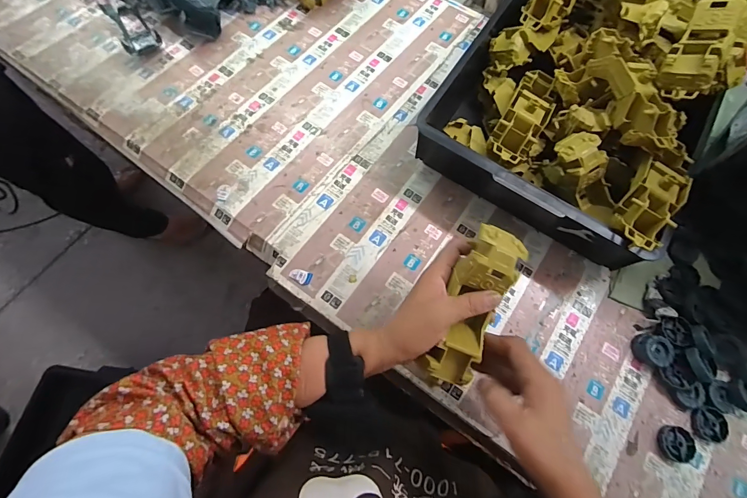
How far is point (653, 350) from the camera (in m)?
0.46
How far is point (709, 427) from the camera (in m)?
0.44
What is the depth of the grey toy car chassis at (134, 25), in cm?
63.1
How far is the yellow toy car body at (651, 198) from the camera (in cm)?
44.3
